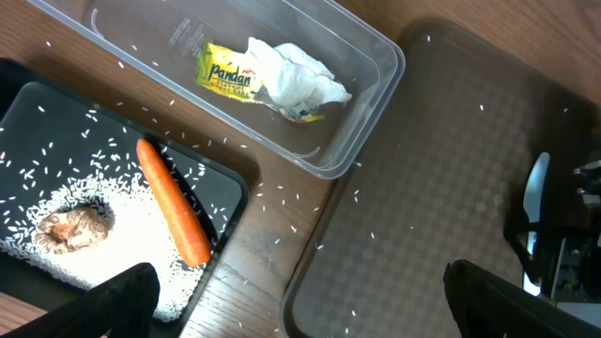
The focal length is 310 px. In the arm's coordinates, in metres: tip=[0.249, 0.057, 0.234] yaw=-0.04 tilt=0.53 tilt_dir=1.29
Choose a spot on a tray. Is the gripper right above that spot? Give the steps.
Tray: at (32, 126)
Spot straight below the gripper: (270, 211)
Offset right in the picture ~ -0.246 m
Offset up in the picture ~ 0.085 m
Picture right, in the arm's axes = (cos(yaw), sin(yaw)) = (cos(-0.04), sin(-0.04)) = (0.999, -0.040)
Picture up, in the arm's axes = (-sin(yaw), cos(yaw)) = (0.040, 0.999)
Move = offset right * picture right + offset up * picture up = -0.246 * (0.999, -0.040) + 0.085 * (0.040, 0.999) = (-0.242, 0.095) m
New position = tip + move = (0.249, 0.057) + (-0.242, 0.095) = (0.007, 0.152) m
Distance to move = sqrt((-0.242)**2 + 0.095**2) = 0.260 m
Lined up (within 0.02 m)? 0.260 >= 0.02, so no
